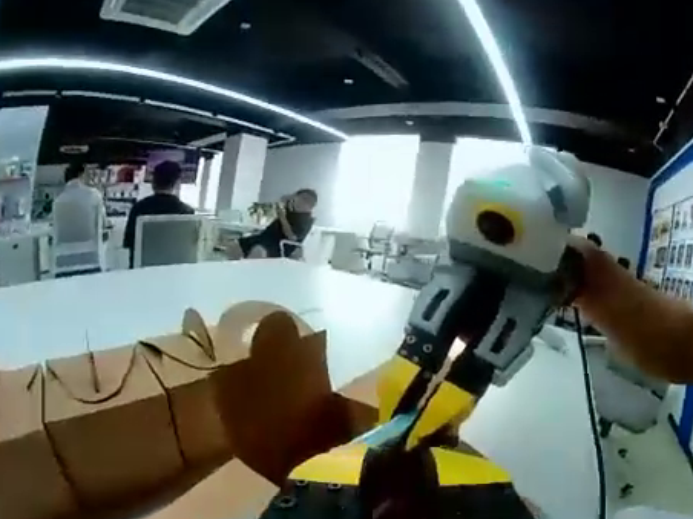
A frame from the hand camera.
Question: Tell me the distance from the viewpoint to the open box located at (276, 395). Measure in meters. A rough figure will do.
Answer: 0.17

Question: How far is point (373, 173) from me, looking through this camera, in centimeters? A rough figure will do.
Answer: 511

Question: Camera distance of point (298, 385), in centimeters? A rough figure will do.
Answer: 19

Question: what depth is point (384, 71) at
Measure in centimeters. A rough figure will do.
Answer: 323

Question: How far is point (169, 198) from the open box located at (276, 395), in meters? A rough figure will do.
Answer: 2.10

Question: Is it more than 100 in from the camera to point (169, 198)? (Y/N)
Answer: N

